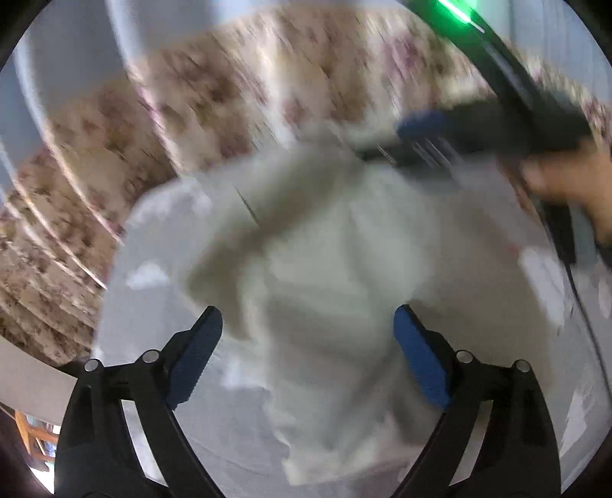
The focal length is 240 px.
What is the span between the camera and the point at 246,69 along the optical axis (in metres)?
0.31

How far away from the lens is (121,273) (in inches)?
10.73

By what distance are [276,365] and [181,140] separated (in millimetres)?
377

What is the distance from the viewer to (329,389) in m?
0.16

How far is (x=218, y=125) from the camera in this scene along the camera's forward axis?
402 millimetres

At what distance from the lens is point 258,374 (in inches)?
6.88

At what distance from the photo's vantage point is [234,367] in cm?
18.1

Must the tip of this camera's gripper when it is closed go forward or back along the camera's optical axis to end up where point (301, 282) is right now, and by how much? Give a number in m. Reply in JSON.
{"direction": "forward", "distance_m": 0.090}

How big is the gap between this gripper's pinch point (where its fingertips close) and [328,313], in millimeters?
75

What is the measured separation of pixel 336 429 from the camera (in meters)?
0.14

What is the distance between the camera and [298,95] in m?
0.33

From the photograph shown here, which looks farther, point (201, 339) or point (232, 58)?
point (232, 58)

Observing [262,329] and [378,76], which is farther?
[378,76]

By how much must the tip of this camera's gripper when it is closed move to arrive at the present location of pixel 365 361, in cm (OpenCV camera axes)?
(4.7, 5.7, 3.7)

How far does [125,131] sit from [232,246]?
1.237ft

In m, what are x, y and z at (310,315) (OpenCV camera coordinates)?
(0.004, 0.061, 0.202)

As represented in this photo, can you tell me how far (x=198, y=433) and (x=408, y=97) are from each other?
614 mm

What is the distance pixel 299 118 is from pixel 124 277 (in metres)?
0.37

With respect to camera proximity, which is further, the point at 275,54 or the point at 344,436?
the point at 275,54

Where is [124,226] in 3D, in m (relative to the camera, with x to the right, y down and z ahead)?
(-0.368, -0.039, 0.376)

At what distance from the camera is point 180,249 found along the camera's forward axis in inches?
10.96

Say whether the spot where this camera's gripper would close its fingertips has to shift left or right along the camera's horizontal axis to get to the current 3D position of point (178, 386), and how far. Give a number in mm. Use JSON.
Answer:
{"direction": "left", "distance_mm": 46}

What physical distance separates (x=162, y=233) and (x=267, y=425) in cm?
29.1

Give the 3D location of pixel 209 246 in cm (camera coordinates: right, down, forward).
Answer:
(-11.7, 0.1, 27.1)

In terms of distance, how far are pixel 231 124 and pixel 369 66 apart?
0.32 meters

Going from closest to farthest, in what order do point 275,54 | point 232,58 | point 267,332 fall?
point 267,332
point 275,54
point 232,58

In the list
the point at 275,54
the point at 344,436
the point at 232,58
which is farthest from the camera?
the point at 232,58
